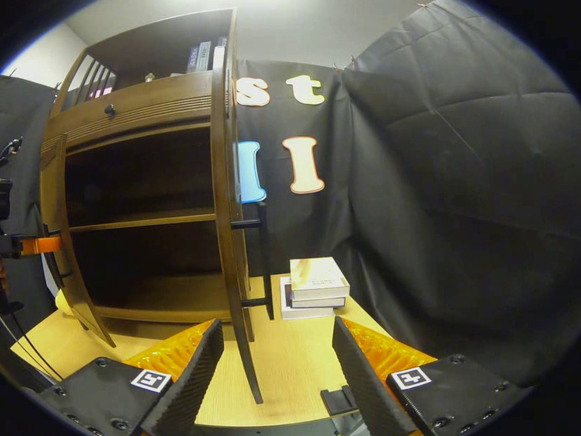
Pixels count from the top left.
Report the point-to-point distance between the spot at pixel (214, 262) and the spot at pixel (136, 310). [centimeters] roughly 36.3cm
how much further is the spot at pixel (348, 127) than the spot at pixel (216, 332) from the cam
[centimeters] roughly 96.9cm
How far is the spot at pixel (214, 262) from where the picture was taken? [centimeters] roughly 77.6cm
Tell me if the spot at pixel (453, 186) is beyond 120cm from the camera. no
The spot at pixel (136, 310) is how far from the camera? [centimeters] roughly 45.0cm
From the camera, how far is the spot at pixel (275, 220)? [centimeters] roughly 104.8cm
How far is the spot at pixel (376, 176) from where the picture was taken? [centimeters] roughly 91.4cm
